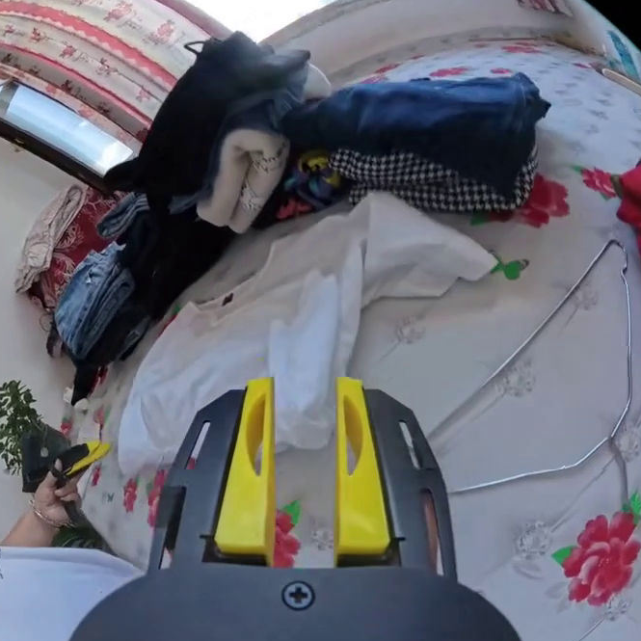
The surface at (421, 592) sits 3.4 centimetres from the camera.
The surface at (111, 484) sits 54.8 centimetres from the camera.
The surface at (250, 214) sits 62.6 centimetres from the camera.
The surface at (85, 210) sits 130.3 centimetres from the camera.
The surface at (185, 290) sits 83.2 centimetres from the camera.
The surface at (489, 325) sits 28.3 centimetres from the camera.
